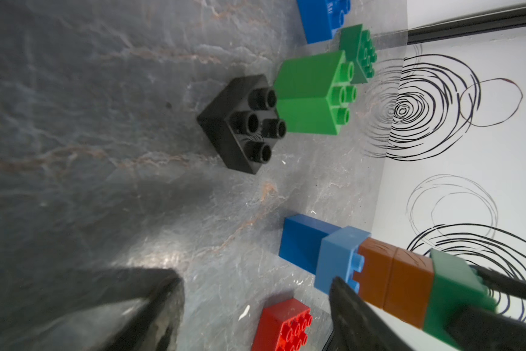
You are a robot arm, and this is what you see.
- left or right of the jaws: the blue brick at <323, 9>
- right
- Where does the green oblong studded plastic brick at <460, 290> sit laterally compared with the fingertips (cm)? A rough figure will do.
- right: 10 centimeters
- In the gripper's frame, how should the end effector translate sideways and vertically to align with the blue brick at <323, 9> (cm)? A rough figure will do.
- right: 4 centimeters, up: 12 centimeters
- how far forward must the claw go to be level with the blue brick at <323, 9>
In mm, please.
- around 102 millimeters
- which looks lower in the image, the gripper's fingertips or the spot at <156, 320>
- the spot at <156, 320>
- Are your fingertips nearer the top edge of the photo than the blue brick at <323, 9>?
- no
